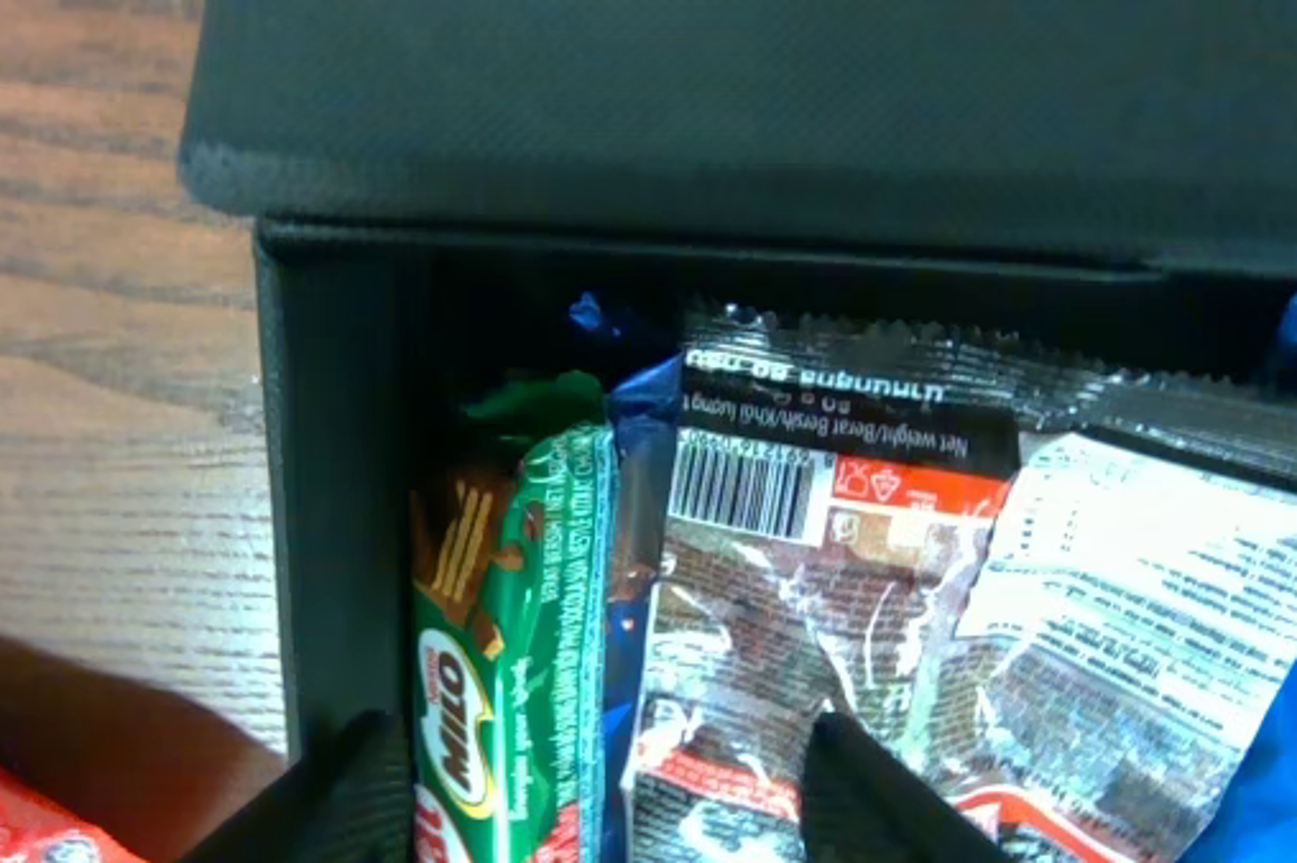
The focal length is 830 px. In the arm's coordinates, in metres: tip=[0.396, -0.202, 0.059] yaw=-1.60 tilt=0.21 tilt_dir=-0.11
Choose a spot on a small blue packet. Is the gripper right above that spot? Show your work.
Small blue packet: pixel (1295, 854)
Spot straight below the gripper: (586, 650)
Gap right in the image: about 0.115 m
Gap up in the image: about -0.037 m
Image right, in the arm's axes = (cos(yaw), sin(yaw)) = (cos(-1.60), sin(-1.60)) = (-0.029, -1.000)
Image up, in the arm's axes = (-sin(yaw), cos(yaw)) = (1.000, -0.029)
Move = gap right * image right + gap up * image up = 0.115 * (-0.029, -1.000) + (-0.037) * (1.000, -0.029) = (-0.040, -0.114) m
Goal = tip + move = (0.396, -0.202) + (-0.040, -0.114) = (0.356, -0.316) m
Distance to move = sqrt((-0.040)^2 + (-0.114)^2) = 0.121 m
Lined up (within 0.02 m)? 0.121 >= 0.02, so no
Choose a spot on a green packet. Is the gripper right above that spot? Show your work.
Green packet: pixel (514, 514)
Spot straight below the gripper: (586, 650)
Gap right in the image: about -0.010 m
Gap up in the image: about 0.023 m
Image right, in the arm's axes = (cos(yaw), sin(yaw)) = (cos(-1.60), sin(-1.60)) = (-0.029, -1.000)
Image up, in the arm's axes = (-sin(yaw), cos(yaw)) = (1.000, -0.029)
Move = gap right * image right + gap up * image up = -0.010 * (-0.029, -1.000) + 0.023 * (1.000, -0.029) = (0.023, 0.009) m
Goal = tip + move = (0.396, -0.202) + (0.023, 0.009) = (0.419, -0.193) m
Distance to move = sqrt(0.023^2 + 0.009^2) = 0.025 m
Lined up (within 0.02 m)? 0.025 >= 0.02, so no
